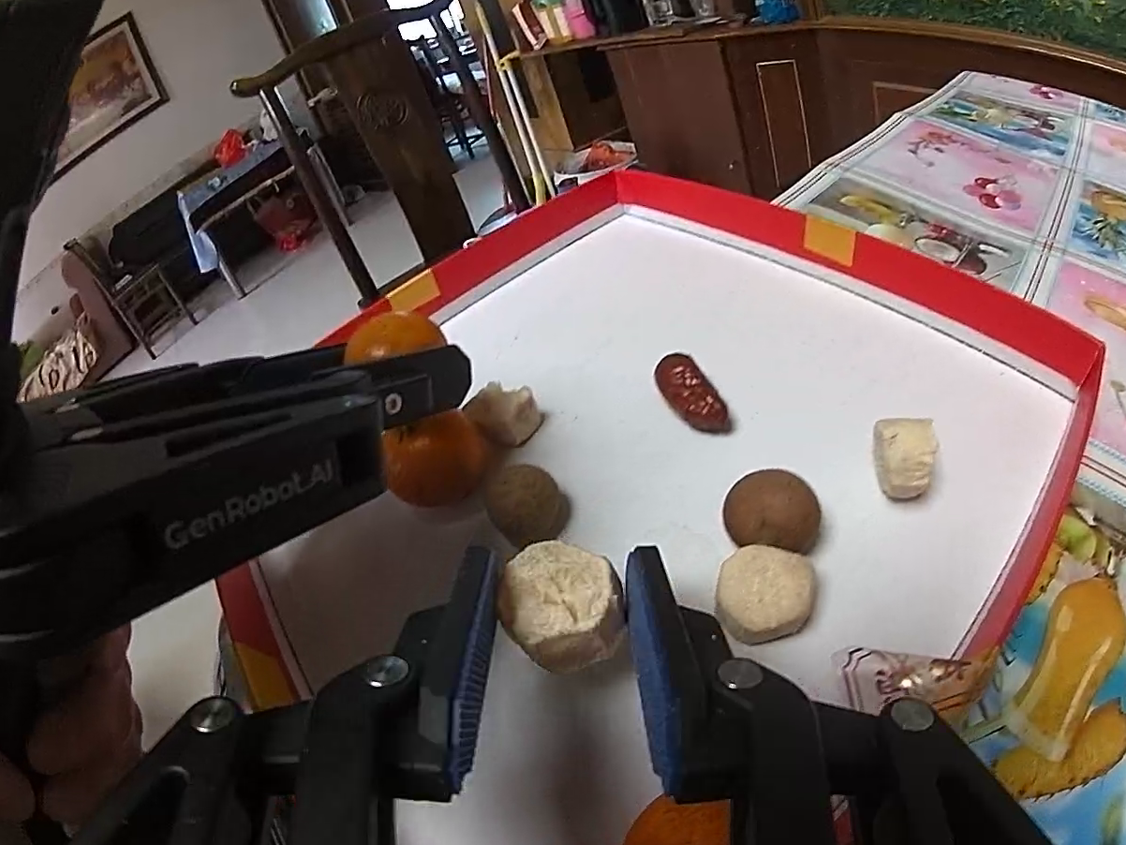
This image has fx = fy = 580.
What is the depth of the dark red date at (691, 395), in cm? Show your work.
Real size ≈ 3.0 cm
Edge pixels: (664, 358), (718, 432)
Size in pixels = sqrt((718 - 664)^2 + (432 - 358)^2) = 92 px
Distance = focal length * real size / size in pixels = 580 * 3.0 / 92 = 18.9 cm
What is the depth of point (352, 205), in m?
3.546
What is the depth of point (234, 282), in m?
2.976
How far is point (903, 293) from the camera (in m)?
0.193
